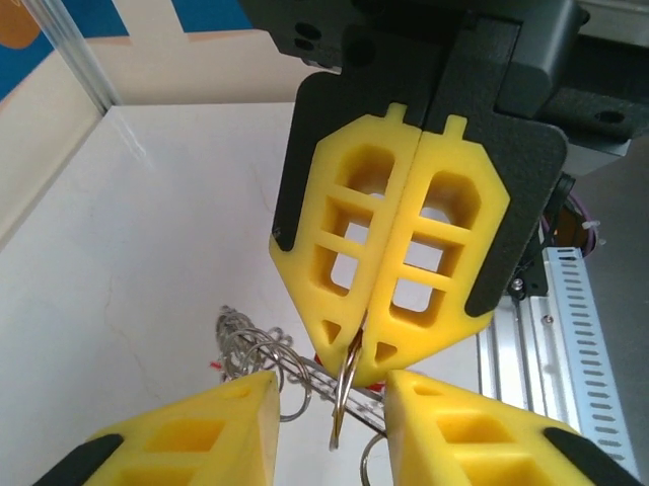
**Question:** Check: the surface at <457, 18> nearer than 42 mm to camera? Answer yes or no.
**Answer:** no

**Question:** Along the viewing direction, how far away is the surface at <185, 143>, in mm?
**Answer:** approximately 726 mm

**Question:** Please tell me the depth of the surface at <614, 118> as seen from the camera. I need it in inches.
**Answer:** approximately 3.6 in

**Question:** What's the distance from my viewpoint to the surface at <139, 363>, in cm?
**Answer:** approximately 47.7 cm

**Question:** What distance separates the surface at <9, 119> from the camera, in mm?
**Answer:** approximately 665 mm

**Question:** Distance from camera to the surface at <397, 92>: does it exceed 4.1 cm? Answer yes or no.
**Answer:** yes

